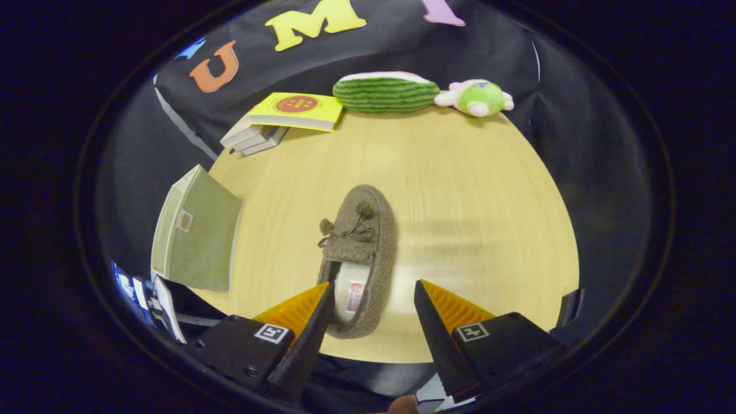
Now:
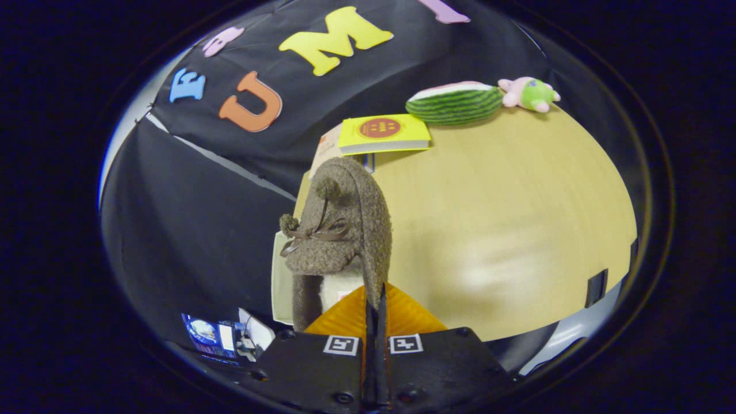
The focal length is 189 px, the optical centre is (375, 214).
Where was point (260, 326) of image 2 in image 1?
[162, 287]
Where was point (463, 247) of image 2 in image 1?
[309, 236]
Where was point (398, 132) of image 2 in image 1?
[309, 110]
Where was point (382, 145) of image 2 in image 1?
[286, 120]
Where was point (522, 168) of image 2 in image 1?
[415, 166]
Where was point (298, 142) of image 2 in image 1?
[234, 107]
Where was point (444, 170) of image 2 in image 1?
[331, 154]
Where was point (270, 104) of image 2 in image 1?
[228, 70]
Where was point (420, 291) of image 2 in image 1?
[261, 273]
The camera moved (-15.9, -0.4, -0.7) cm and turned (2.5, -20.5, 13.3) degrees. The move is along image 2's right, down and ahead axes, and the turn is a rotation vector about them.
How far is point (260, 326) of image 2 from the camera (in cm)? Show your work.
Same point in image 1: (162, 287)
Lens distortion: too large to triangulate
Depth ≈ 60.2 cm
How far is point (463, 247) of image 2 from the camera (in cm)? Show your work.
Same point in image 1: (309, 236)
Lens distortion: too large to triangulate
Depth ≈ 34.1 cm
